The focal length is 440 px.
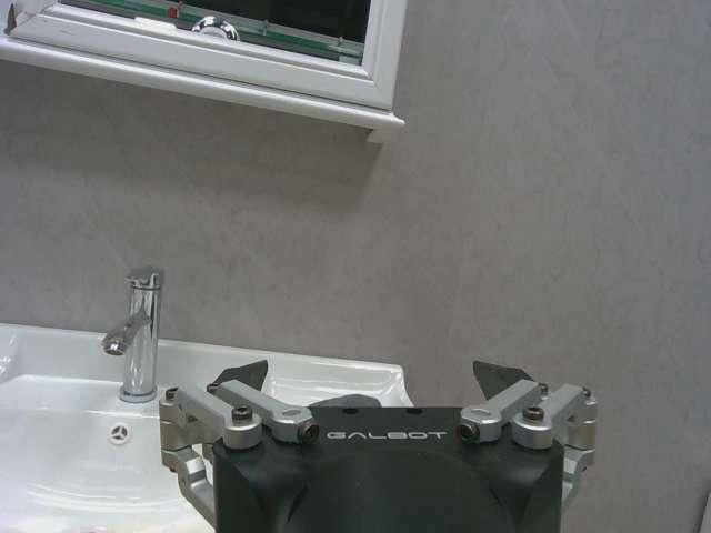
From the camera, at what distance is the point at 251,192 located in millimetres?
690

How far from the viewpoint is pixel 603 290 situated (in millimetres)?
799

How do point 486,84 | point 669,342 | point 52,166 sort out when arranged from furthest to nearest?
point 669,342 > point 486,84 > point 52,166

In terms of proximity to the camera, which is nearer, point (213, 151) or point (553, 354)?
point (213, 151)

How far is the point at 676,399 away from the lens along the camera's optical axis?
844 mm

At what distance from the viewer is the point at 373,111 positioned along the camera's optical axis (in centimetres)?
59.9

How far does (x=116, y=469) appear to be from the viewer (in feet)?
1.853

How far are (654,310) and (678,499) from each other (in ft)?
1.297

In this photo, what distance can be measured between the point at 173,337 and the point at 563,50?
812mm

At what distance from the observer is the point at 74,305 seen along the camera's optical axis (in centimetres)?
67.0

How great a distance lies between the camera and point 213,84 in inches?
22.05

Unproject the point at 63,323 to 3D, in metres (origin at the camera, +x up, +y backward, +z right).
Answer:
(-0.084, -0.670, -0.446)

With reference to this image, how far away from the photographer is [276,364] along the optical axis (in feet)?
2.302

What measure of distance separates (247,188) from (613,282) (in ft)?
2.225

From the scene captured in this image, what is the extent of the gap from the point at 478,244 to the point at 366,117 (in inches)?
12.08

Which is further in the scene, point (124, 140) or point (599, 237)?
point (599, 237)

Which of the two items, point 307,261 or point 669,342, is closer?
point 307,261

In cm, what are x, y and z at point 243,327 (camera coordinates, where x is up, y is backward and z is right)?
(-9.4, -71.1, -17.5)

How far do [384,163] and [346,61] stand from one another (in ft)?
0.571

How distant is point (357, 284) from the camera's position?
0.731 m

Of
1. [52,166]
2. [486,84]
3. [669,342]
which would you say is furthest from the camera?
[669,342]

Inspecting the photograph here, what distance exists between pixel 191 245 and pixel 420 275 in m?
0.379

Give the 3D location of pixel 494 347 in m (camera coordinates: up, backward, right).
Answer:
(-0.139, -0.781, 0.259)
